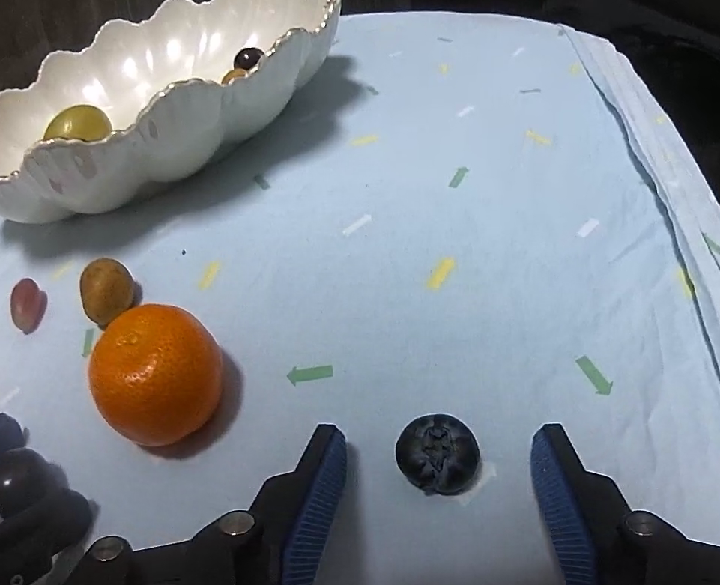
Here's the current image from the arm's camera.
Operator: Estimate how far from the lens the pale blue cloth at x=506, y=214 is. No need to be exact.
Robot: 184 mm.
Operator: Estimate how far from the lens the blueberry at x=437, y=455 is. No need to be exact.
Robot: 112 mm.
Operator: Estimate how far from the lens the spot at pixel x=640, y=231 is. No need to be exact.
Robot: 166 mm.
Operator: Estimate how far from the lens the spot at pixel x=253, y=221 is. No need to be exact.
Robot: 206 mm.
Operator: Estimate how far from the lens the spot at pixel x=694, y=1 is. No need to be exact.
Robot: 253 mm.
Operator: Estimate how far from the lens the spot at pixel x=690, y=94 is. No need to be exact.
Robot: 308 mm.
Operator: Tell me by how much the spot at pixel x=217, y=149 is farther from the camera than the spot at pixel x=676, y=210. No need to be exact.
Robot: 53 mm.
